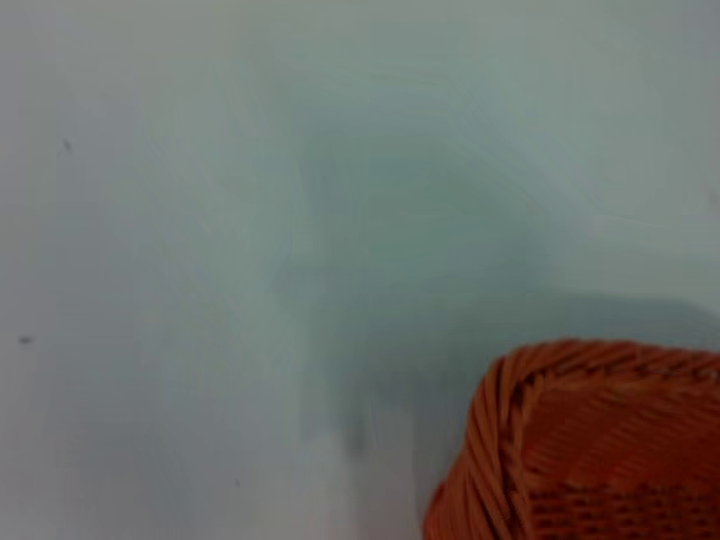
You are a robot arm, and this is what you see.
basket pixel: (613,458)
the spot at pixel (270,412) depth (from camera): 27.5 centimeters
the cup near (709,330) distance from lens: not visible
the spot at pixel (215,426) or the spot at pixel (378,144) farther away: the spot at pixel (378,144)
